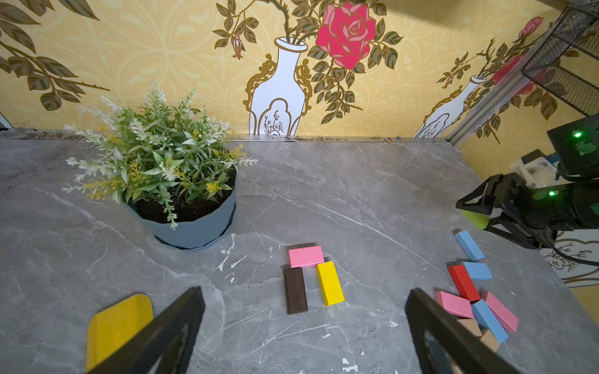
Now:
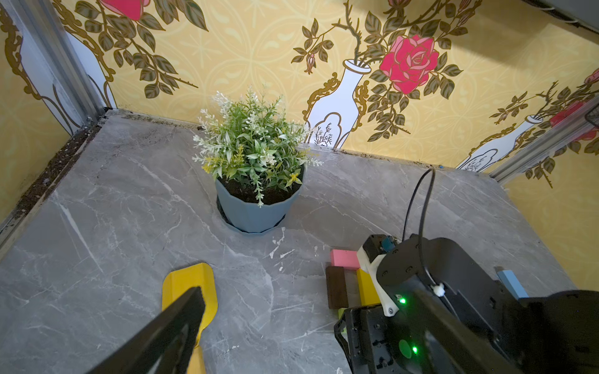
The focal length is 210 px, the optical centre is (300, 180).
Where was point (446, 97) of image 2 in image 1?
[392, 67]
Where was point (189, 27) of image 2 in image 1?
[71, 17]
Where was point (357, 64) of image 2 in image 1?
[290, 41]
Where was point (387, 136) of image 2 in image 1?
[339, 115]
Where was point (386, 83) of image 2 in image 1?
[326, 60]
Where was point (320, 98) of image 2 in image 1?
[259, 85]
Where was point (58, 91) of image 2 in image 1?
out of view
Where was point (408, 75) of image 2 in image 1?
[348, 49]
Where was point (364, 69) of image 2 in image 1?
[299, 46]
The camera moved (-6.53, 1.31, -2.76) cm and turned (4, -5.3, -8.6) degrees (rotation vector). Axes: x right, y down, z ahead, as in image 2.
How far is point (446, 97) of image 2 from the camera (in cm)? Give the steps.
In image 1: (392, 67)
Lens distortion: small, but non-square pixels can throw off triangulation
Depth by eye ≈ 51.4 cm
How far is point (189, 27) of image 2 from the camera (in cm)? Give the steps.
In image 1: (71, 17)
Lens distortion: small, but non-square pixels can throw off triangulation
Depth by eye ≈ 36.6 cm
